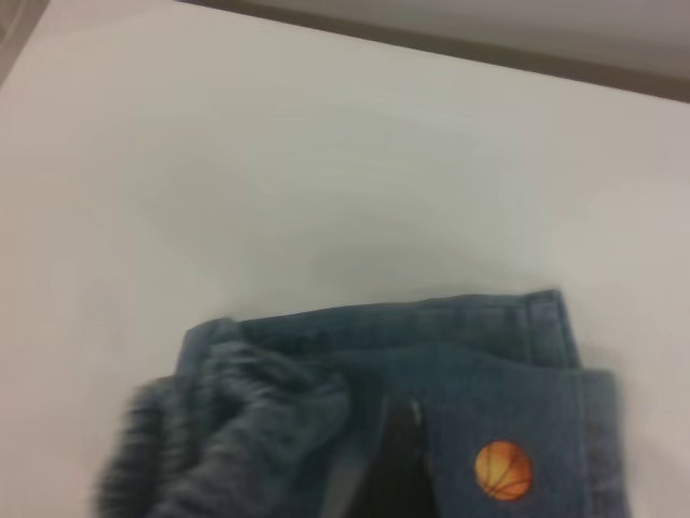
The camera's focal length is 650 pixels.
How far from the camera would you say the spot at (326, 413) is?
15 in
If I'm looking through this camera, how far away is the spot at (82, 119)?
25 in
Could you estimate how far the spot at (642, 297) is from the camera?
14 in
